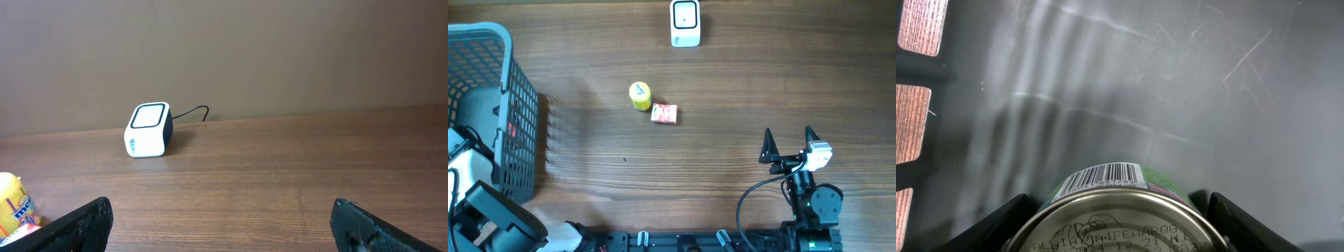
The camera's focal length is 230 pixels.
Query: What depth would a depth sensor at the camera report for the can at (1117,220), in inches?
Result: 2.8 inches from the camera.
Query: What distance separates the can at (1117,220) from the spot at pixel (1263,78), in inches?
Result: 3.3 inches
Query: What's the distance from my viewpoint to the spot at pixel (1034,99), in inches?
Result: It's 3.7 inches away.
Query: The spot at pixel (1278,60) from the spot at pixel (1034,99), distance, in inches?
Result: Approximately 4.1 inches.
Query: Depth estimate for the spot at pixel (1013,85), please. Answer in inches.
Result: Its depth is about 3.7 inches.
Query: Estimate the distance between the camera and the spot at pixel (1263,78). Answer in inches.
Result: Close to 3.8 inches.
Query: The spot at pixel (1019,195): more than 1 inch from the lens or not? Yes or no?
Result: Yes
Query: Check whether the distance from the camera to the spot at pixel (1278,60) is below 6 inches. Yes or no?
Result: Yes
